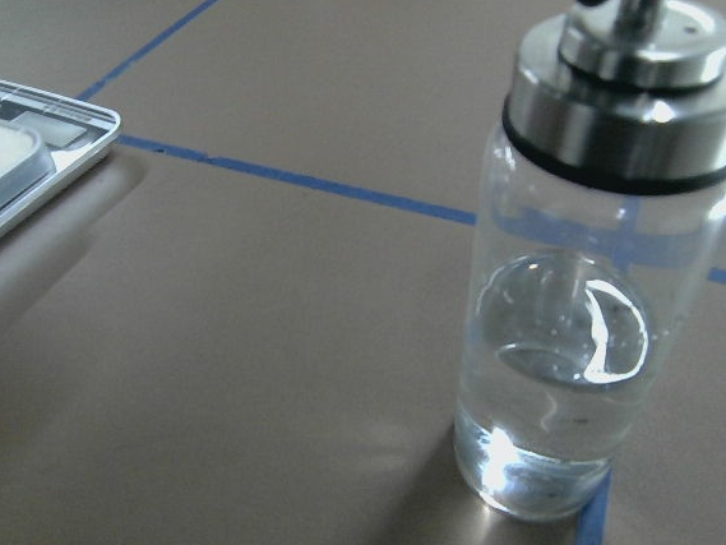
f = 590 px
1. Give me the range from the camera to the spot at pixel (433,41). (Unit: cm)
48.6
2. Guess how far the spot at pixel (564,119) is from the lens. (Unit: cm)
11.5
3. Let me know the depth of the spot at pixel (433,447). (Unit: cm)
24.0
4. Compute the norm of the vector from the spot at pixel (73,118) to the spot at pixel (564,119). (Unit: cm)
35.6
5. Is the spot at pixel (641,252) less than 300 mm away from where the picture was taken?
yes
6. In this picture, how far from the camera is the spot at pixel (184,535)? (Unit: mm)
220
